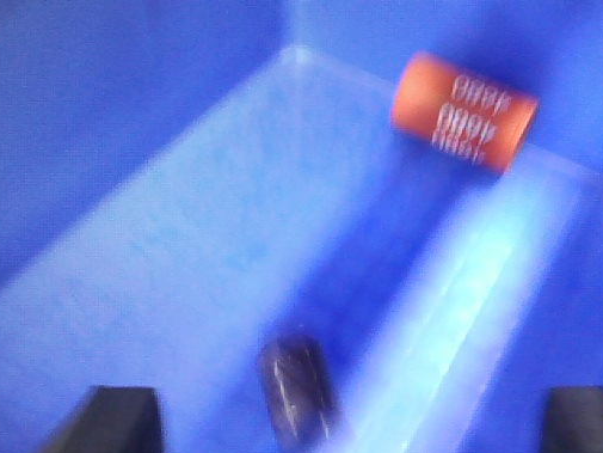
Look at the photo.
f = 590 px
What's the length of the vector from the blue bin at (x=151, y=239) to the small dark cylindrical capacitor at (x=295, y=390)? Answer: About 0.129m
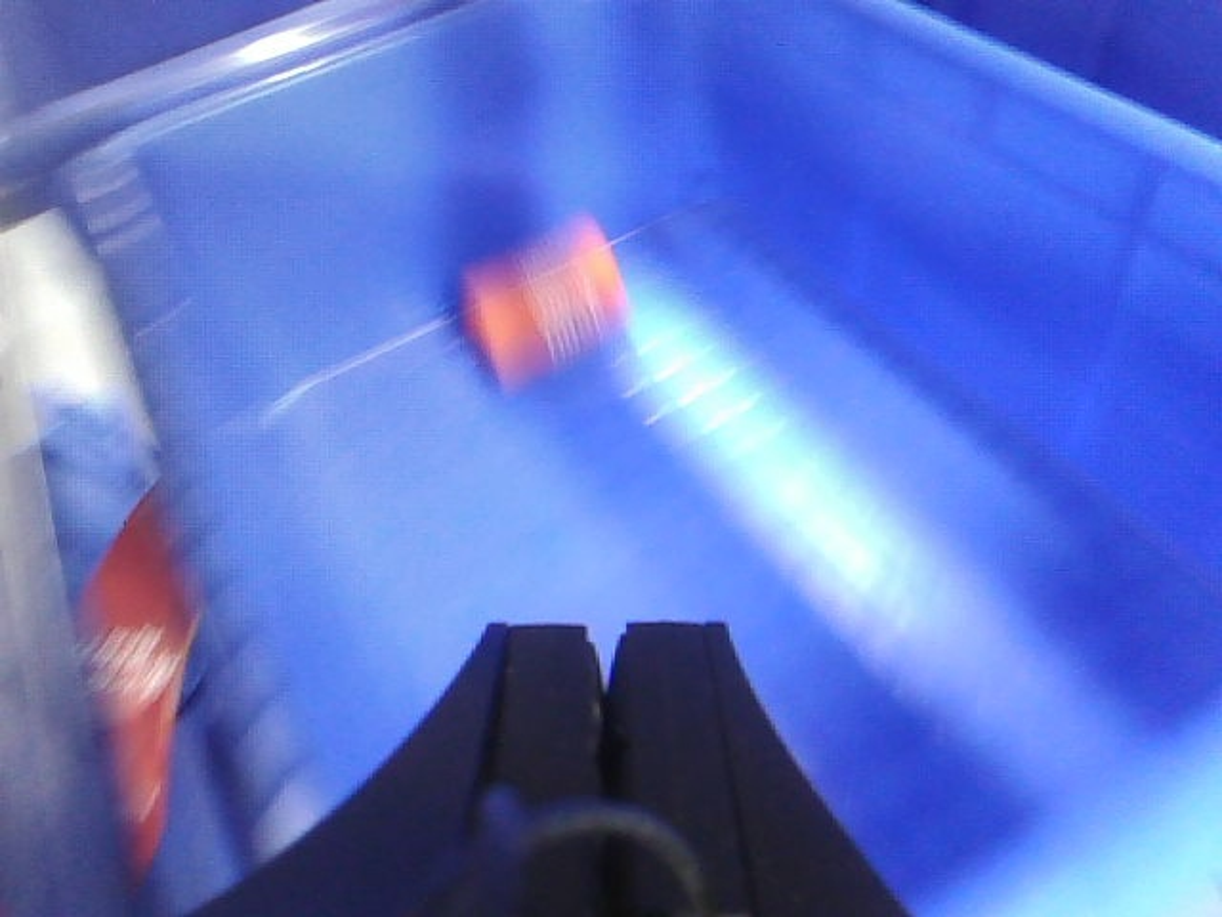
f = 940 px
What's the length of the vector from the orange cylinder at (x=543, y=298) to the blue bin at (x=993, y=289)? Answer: About 0.213m
